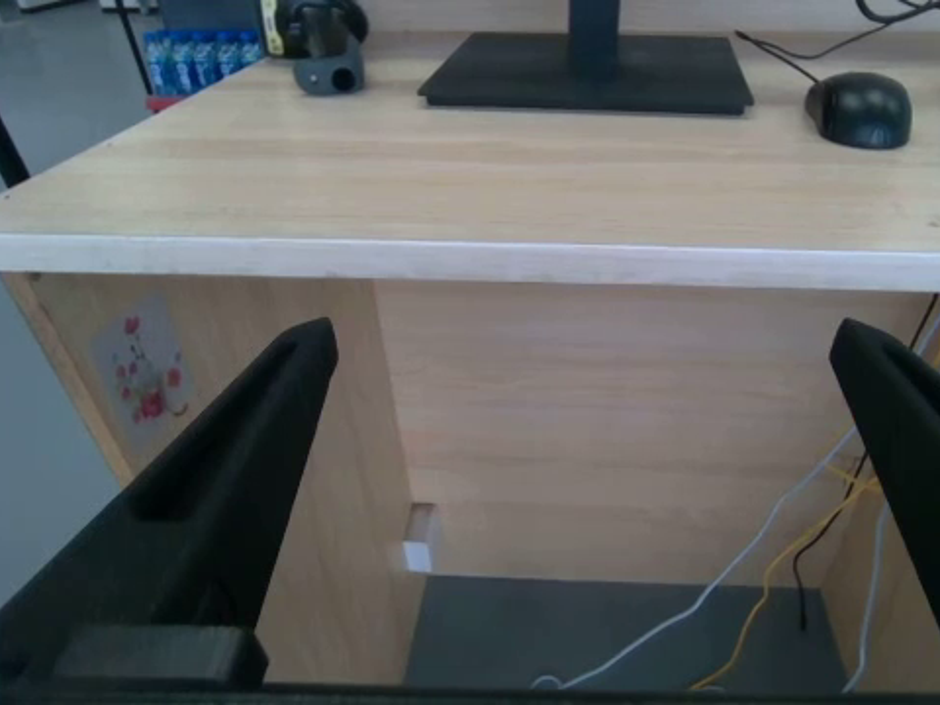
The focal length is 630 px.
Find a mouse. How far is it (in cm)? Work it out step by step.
Position in the image: (858, 106)
Edge pixels: (805, 110), (911, 110)
Span in pixels = 911 - 805 = 106 px
Real span ~ 6.3 cm
Distance = focal length * real span / span in pixels = 630 * 6.3 / 106 = 37.4 cm
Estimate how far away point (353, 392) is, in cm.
77.3
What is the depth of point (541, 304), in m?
0.830
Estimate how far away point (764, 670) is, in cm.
106.9
